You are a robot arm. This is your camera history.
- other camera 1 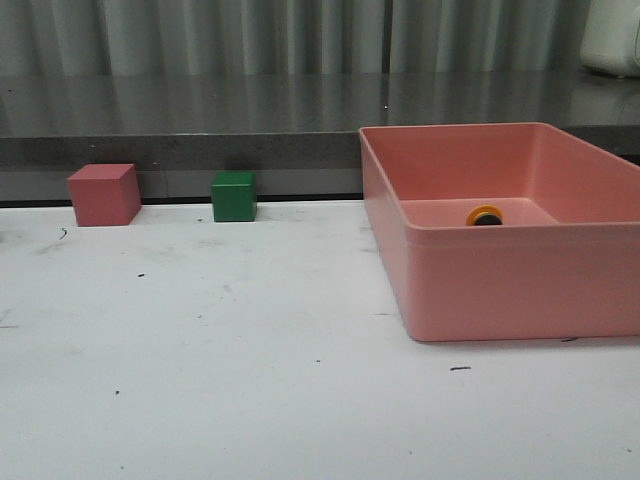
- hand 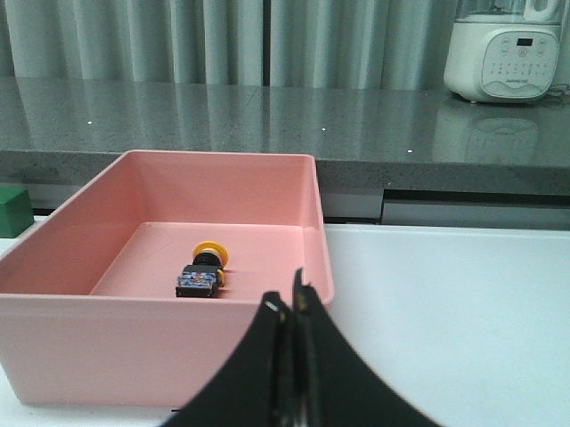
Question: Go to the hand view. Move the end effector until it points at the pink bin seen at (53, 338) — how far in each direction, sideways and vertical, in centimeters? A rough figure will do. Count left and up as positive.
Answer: (+16, -12)

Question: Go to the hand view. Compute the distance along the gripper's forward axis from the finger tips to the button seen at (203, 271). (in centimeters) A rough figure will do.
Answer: 28

